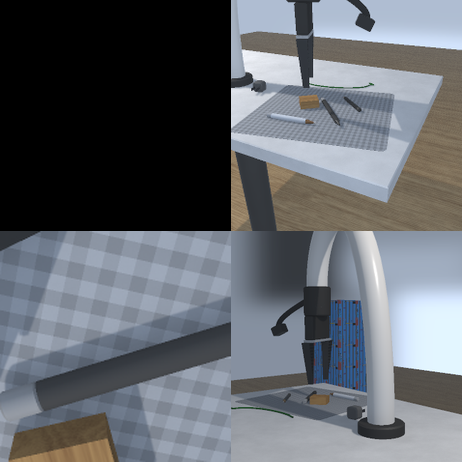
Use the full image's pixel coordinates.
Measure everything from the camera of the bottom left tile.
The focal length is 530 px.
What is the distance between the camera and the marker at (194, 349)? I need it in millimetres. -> roughly 176 mm
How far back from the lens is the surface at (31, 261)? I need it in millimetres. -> roughly 173 mm
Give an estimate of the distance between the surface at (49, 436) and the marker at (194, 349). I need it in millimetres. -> roughly 60 mm
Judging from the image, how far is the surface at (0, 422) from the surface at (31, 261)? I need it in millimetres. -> roughly 62 mm
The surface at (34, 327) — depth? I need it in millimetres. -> roughly 181 mm
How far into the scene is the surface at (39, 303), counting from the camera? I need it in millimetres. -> roughly 178 mm
